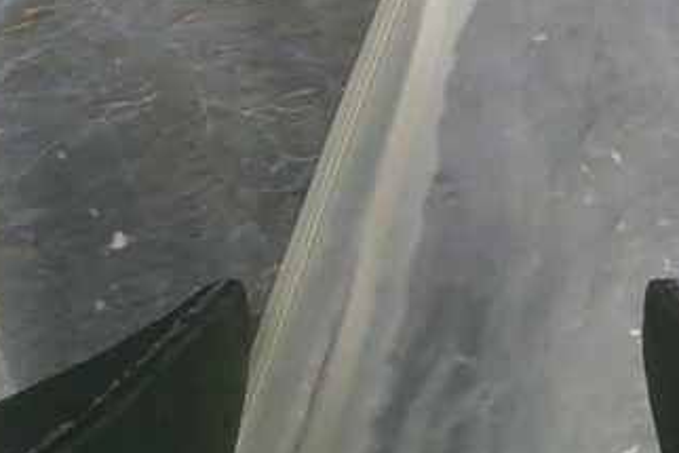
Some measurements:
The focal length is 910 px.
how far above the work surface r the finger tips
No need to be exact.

16mm

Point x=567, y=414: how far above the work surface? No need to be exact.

0mm

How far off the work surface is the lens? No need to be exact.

158mm

